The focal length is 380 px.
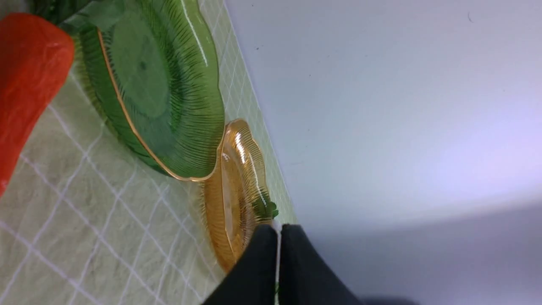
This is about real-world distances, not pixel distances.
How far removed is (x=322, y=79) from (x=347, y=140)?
191 mm

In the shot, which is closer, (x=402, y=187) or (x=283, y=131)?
(x=283, y=131)

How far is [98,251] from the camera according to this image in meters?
0.28

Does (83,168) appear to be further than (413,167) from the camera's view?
No

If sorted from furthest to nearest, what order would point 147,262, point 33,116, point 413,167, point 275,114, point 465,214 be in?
point 465,214 → point 413,167 → point 275,114 → point 147,262 → point 33,116

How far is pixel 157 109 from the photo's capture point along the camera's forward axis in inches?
15.65

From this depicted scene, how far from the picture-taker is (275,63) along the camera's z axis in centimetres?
82.1

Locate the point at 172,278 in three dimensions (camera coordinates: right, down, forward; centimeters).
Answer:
(-10.0, 12.1, 38.4)

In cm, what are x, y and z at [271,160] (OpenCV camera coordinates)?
(-0.2, 0.7, 96.9)

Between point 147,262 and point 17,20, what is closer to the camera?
point 17,20

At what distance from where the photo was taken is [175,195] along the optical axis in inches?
16.00

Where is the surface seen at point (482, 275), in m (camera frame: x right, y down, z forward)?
(0.718, 0.403, 1.312)

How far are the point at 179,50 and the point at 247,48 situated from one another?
0.36m

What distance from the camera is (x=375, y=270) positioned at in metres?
1.37

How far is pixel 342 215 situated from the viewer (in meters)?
1.18

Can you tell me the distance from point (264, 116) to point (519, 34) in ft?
1.79

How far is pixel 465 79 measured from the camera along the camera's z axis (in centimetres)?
81.2

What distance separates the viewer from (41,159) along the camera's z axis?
24.1cm

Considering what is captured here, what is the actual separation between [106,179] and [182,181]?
12.7cm

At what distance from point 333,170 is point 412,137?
0.729 feet

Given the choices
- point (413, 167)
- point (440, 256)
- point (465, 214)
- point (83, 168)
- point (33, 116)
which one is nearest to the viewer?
point (33, 116)

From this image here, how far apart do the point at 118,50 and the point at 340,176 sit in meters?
0.80

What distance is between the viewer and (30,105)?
0.20m
